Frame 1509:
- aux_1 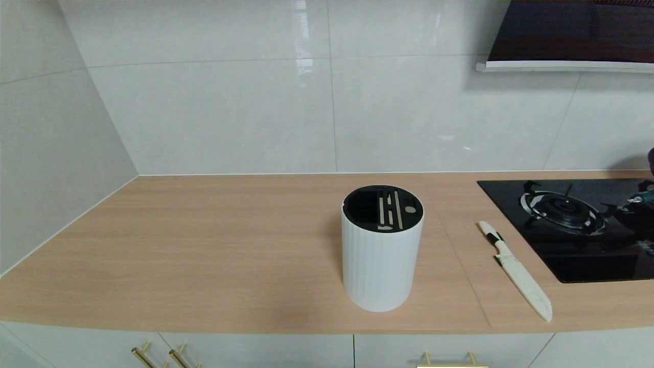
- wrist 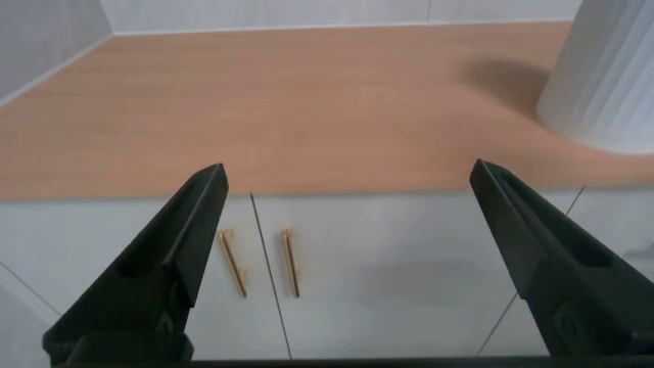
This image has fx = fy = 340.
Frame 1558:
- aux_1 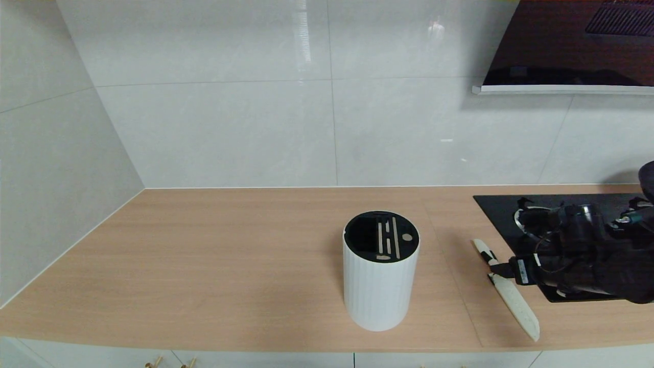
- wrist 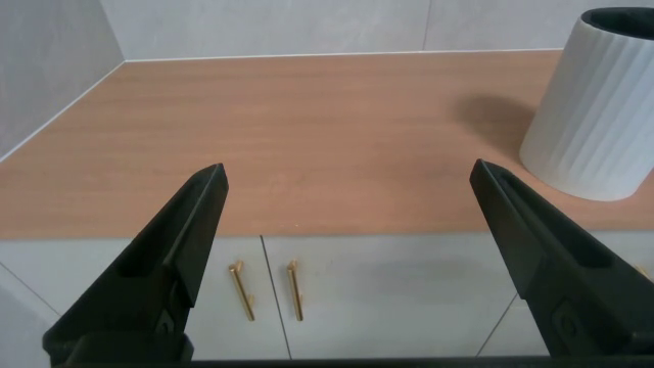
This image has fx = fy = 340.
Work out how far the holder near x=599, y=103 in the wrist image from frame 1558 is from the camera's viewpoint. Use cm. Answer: 36.6
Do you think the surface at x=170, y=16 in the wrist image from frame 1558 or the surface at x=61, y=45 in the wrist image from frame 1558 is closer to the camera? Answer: surface at x=61, y=45 in the wrist image from frame 1558
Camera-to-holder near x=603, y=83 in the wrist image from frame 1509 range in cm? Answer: 35.6
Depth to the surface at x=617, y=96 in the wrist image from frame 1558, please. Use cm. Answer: 35.3
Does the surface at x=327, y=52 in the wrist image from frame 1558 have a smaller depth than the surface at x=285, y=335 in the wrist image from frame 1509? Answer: No.
